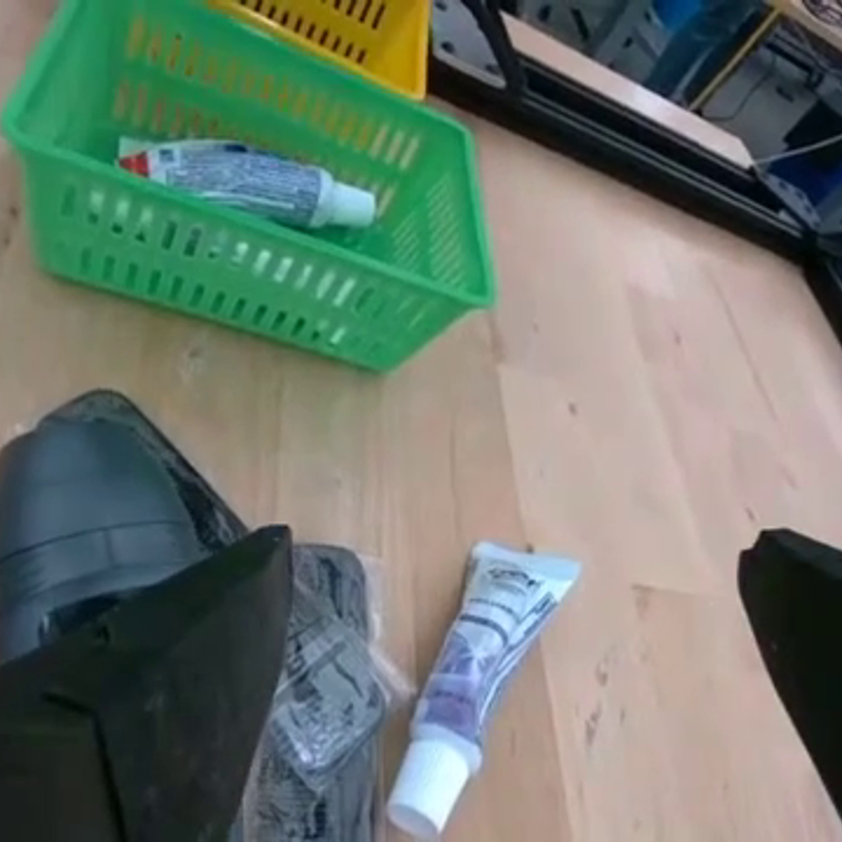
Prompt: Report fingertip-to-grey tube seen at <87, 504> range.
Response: 105 millimeters.

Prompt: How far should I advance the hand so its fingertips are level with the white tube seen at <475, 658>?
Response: 83 millimeters.

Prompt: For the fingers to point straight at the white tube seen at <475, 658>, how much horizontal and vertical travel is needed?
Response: Left: 1 millimeter, then down: 79 millimeters.

